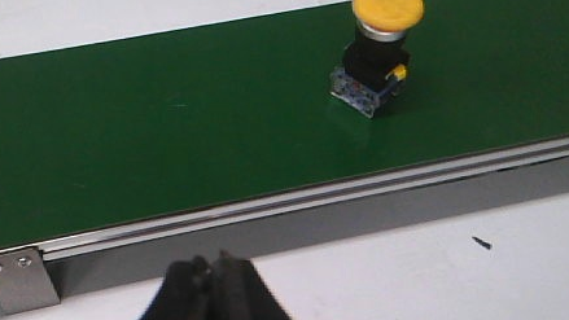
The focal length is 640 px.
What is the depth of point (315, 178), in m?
0.369
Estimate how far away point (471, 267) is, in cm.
41.4
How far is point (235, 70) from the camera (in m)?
0.425
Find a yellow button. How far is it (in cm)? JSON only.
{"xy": [388, 7], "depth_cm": 35.8}
